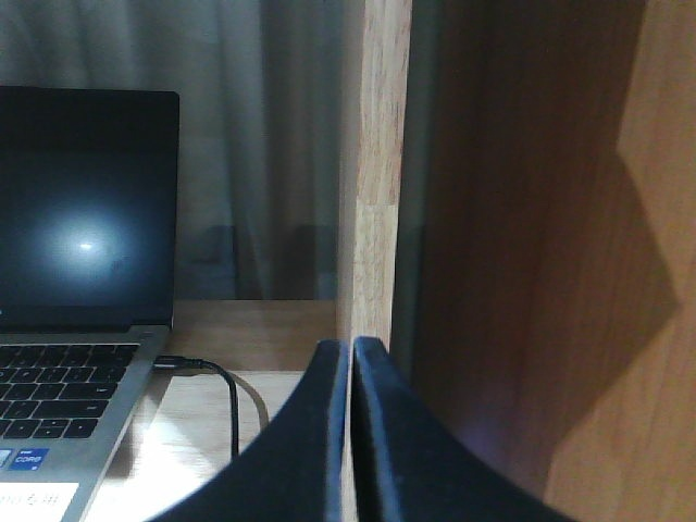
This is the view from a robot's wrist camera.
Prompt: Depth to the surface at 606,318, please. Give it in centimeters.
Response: 33.7 cm

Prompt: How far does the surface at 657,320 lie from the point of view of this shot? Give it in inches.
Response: 11.7 in

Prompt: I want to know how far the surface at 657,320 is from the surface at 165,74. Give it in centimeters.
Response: 48.9 cm

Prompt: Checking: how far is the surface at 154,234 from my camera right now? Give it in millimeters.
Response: 485 mm

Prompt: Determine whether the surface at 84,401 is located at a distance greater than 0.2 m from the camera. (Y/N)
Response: Y

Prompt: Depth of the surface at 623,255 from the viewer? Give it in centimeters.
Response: 32.3 cm

